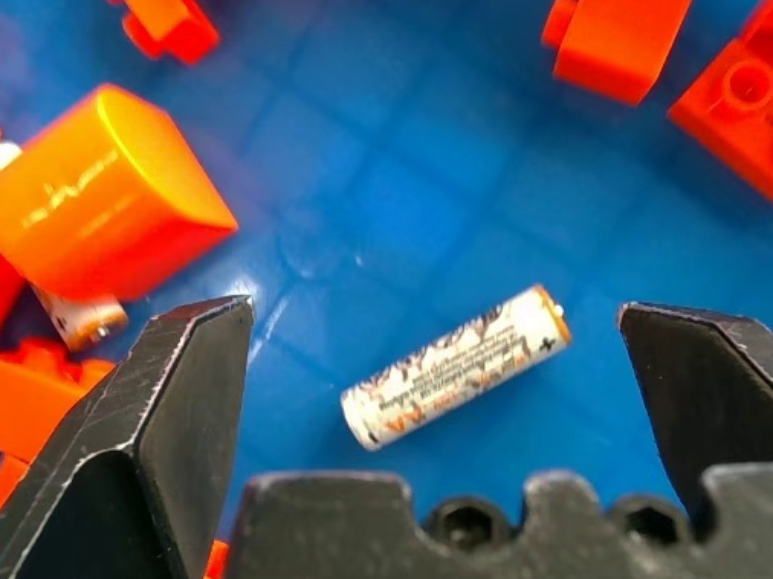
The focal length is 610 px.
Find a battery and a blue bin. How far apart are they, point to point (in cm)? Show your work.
Battery: pixel (523, 329), depth: about 12.5 cm
Blue bin: pixel (378, 118), depth: about 14.0 cm
Difference in the image plane: about 5.7 cm
Depth difference = 14.0 - 12.5 = 1.5 cm
Straight-line distance = sqrt(difference in the image plane^2 + depth difference^2) = sqrt(5.7^2 + 1.5^2) = 5.9 cm
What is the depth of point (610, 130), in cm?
13.3
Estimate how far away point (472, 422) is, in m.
0.138
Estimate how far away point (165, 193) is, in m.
0.117
